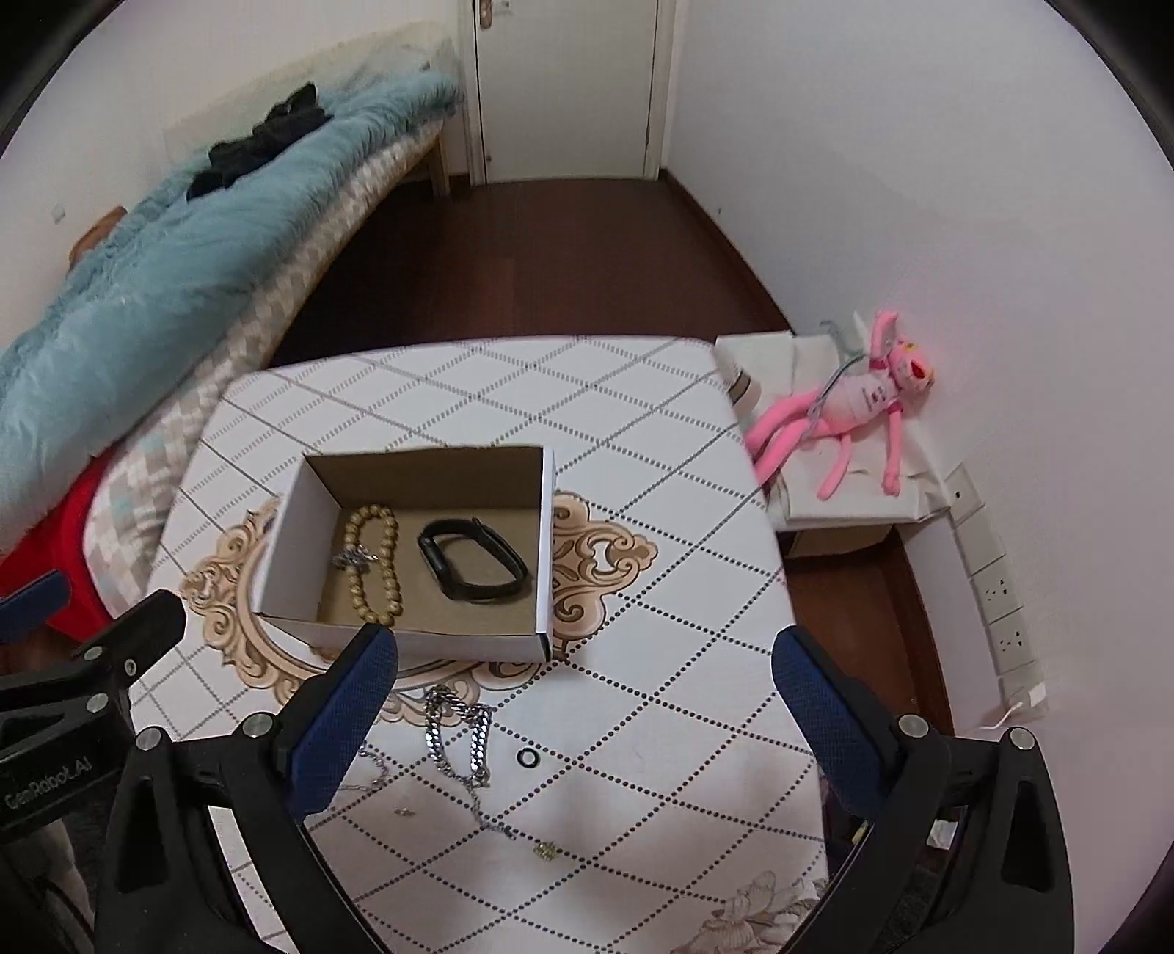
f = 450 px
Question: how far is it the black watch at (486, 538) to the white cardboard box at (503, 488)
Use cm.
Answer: 3.7 centimeters

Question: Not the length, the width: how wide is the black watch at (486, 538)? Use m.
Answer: 0.053 meters

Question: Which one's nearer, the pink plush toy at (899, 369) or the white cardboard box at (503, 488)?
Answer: the white cardboard box

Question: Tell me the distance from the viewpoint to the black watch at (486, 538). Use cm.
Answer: 30.2 centimeters

